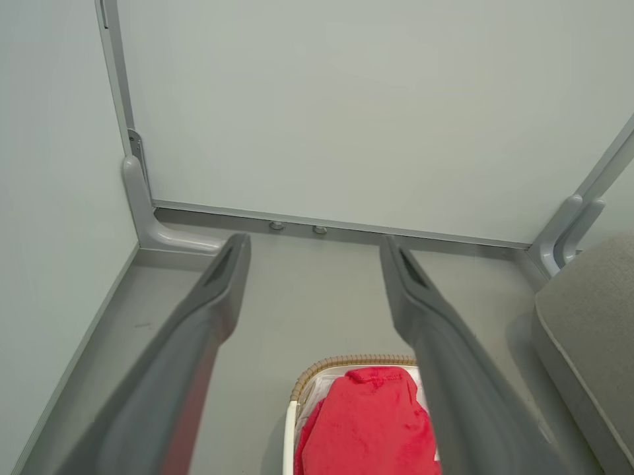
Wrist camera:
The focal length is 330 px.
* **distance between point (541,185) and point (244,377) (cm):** 74.3
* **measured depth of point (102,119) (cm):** 41.5
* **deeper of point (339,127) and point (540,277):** point (540,277)
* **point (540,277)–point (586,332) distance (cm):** 41.1
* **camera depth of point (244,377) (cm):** 53.4
